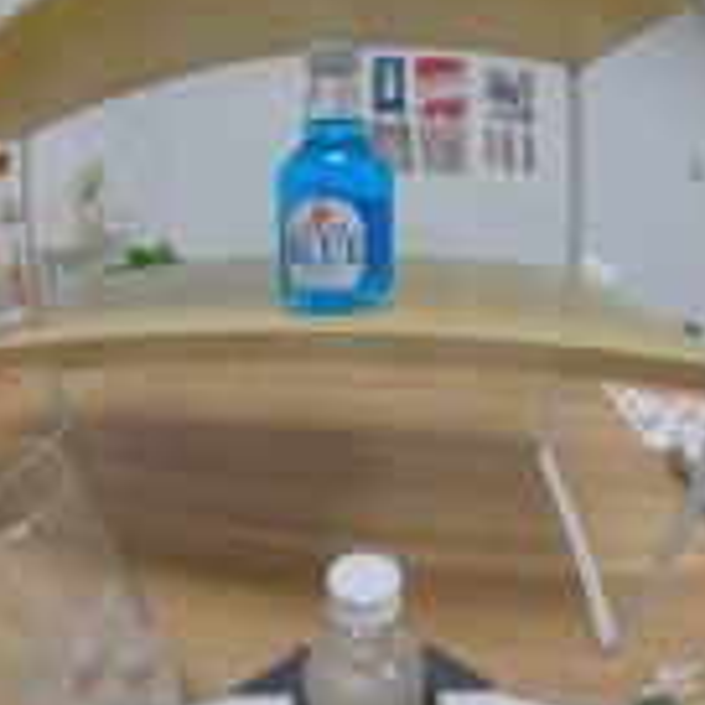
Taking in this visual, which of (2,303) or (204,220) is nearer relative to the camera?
(2,303)

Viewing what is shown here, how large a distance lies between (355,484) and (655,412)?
369 mm

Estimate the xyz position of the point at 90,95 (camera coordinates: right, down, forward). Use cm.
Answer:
(-20.1, -21.6, 26.6)

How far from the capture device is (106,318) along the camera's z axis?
0.562 feet

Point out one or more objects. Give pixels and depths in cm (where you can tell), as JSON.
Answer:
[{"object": "blue liquor bottle", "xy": [329, 215], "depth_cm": 13.5}, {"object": "wooden shelf", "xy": [318, 318], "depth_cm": 14.4}, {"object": "wooden table", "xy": [370, 500], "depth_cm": 30.5}, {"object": "small clear bottle", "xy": [365, 686]}, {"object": "empty clear glass", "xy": [44, 588]}]

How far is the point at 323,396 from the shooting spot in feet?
1.563

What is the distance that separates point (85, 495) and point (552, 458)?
1.107 ft

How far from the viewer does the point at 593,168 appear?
5.458 ft

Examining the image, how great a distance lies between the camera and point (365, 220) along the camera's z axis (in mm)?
138

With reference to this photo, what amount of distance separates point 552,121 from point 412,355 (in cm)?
199.3

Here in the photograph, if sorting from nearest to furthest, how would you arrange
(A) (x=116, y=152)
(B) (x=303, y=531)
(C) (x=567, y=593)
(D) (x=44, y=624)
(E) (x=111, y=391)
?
(D) (x=44, y=624)
(C) (x=567, y=593)
(B) (x=303, y=531)
(E) (x=111, y=391)
(A) (x=116, y=152)

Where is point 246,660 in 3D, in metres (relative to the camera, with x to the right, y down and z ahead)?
(-0.053, 0.146, 0.177)

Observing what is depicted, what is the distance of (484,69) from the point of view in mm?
1589

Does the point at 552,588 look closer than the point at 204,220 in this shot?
Yes

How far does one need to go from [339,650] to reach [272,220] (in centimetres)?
201.1

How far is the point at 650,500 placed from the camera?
0.940ft

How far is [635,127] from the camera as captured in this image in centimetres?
155.2

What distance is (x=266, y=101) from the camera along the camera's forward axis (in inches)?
69.77
